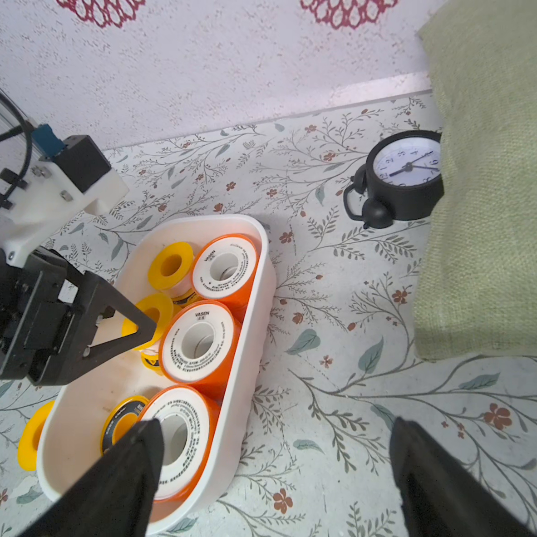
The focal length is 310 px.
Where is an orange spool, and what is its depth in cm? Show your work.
Pixel: (225, 265)
Opposite edges: (216, 300), (234, 234)
Size in pixels = sqrt((234 - 216)^2 + (300 - 234)^2) = 68 px
Real size ≈ 6.9 cm
Depth = focal length * real size / size in pixels = 310 * 6.9 / 68 = 31.5 cm
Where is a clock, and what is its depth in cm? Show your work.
Pixel: (398, 178)
Opposite edges: (390, 136), (394, 220)
Size in pixels = sqrt((394 - 390)^2 + (220 - 136)^2) = 84 px
Real size ≈ 8.9 cm
Depth = focal length * real size / size in pixels = 310 * 8.9 / 84 = 32.8 cm
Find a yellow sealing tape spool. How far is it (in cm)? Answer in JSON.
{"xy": [26, 452], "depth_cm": 29.0}
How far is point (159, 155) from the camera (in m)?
0.575
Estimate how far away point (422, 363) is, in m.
0.245
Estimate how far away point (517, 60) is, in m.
0.206
